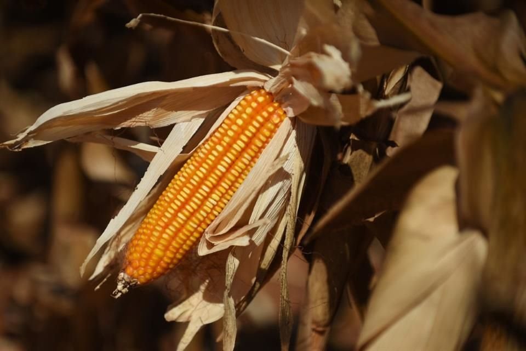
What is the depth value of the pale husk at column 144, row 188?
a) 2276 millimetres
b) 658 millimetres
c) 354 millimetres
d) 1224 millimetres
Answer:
b
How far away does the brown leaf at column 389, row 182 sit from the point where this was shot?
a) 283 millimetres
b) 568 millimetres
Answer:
b
